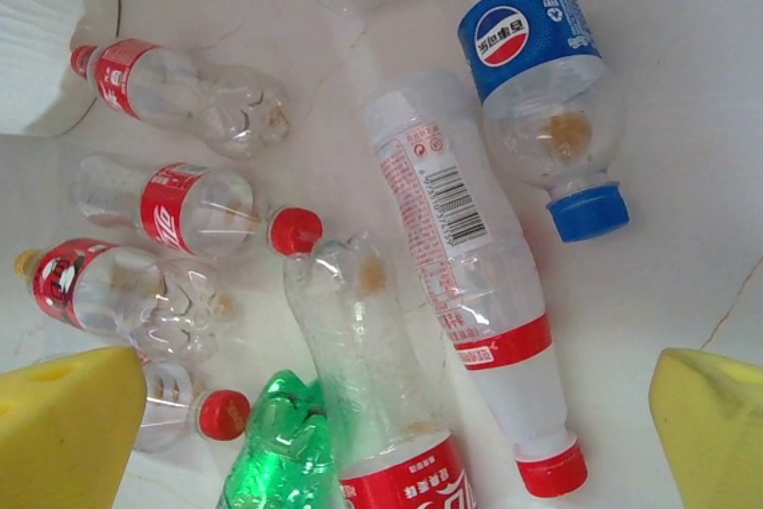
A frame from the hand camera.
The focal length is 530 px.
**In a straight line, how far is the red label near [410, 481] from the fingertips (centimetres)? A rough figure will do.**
18

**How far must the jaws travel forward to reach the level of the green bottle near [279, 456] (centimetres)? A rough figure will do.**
12

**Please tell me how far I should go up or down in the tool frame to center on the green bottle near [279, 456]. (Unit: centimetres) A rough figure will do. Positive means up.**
-19

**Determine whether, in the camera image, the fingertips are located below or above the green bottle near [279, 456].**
Above

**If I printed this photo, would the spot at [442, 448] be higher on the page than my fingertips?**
No

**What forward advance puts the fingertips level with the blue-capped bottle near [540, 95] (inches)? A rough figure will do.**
6

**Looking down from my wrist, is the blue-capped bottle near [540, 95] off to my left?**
No

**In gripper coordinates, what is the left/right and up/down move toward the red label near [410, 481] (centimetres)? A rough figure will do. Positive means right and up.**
(1, -15)

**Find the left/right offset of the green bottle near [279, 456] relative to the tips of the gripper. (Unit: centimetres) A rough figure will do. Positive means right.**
-6

